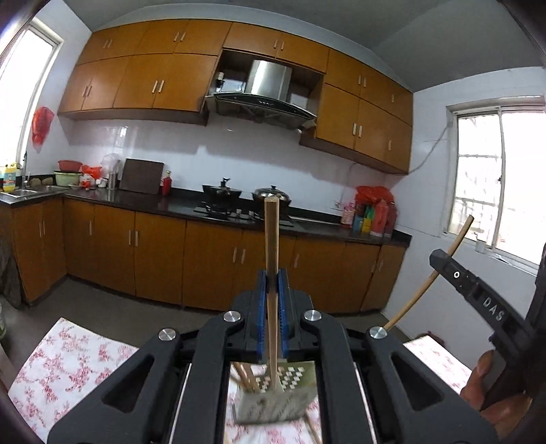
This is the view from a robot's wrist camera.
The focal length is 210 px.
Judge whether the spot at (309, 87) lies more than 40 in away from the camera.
Yes
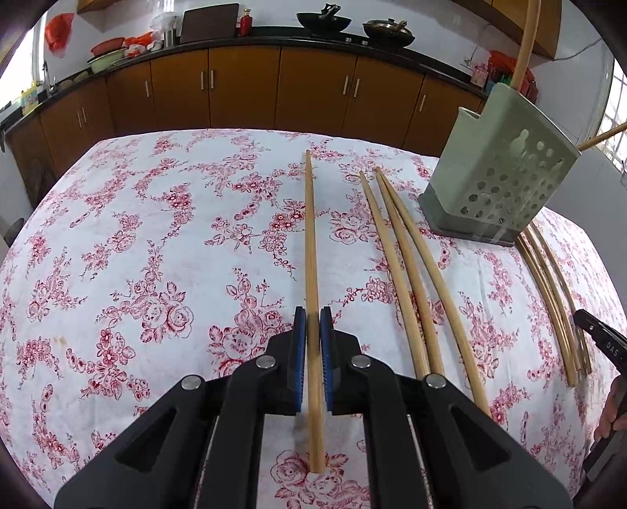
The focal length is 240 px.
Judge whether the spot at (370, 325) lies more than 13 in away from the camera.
No
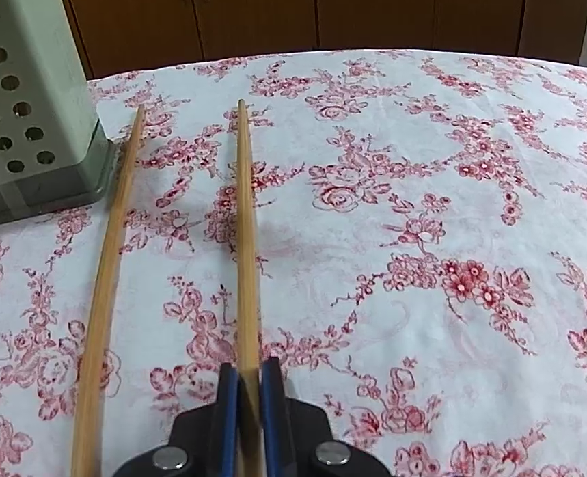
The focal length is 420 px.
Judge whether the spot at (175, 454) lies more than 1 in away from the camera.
Yes
